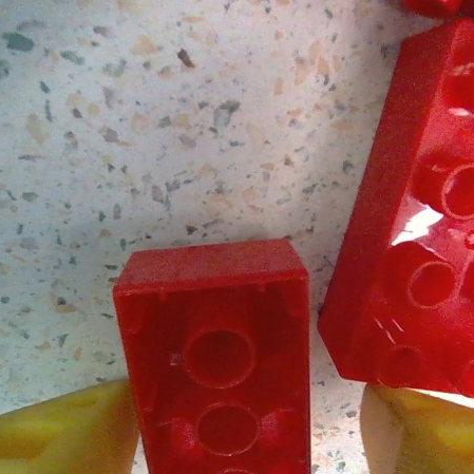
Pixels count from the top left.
A scan reads the image's pixels row by row starting from the bottom. Which does it reach first, the larger red block at <455, 211> or the red brick at <212, 360>?
Answer:
the red brick
Which side of the red brick at <212, 360>, left or right, should a spoon go if it must sit between the red brick at <212, 360> and the larger red block at <455, 211> in the picture?
Answer:
right
If this photo is mirrored horizontally, which side of the red brick at <212, 360> will the larger red block at <455, 211> be on, left or right?
Answer:
left
